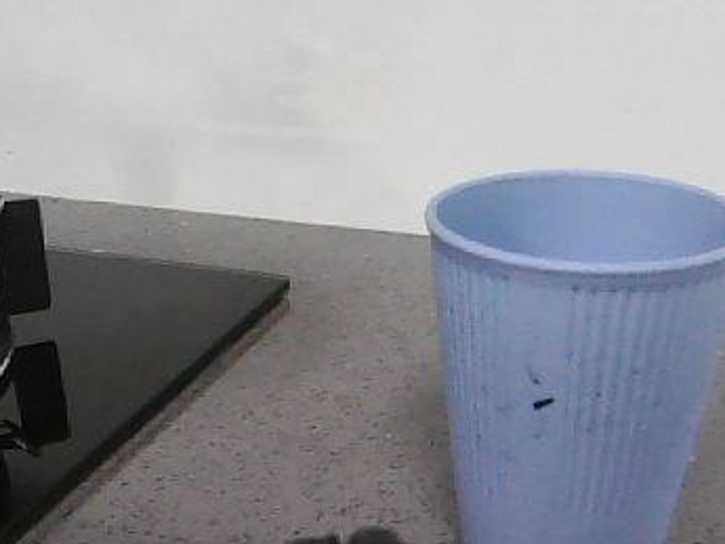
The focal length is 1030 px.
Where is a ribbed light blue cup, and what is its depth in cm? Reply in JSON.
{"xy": [587, 284], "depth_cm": 22.9}
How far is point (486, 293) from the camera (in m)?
0.24
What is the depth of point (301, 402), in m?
0.41
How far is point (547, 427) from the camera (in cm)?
25.0
